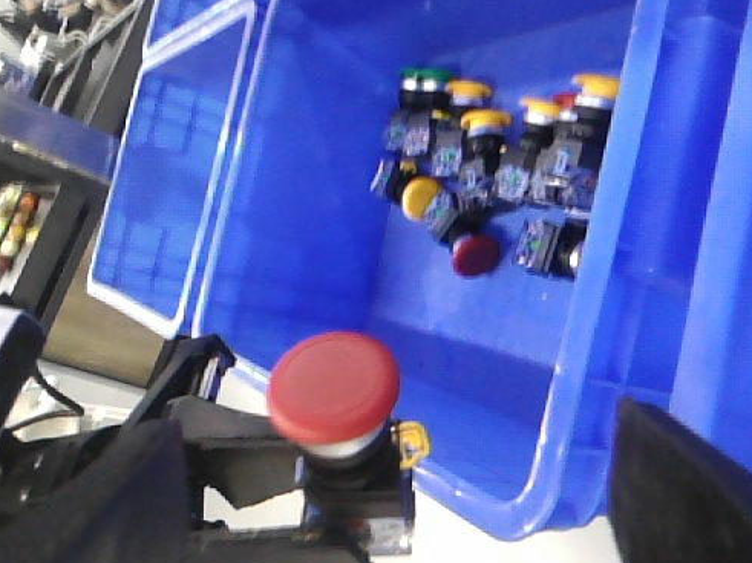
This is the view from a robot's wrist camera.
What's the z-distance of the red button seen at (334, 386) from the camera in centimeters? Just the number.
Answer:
20.2
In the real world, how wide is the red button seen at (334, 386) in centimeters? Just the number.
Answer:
3.5
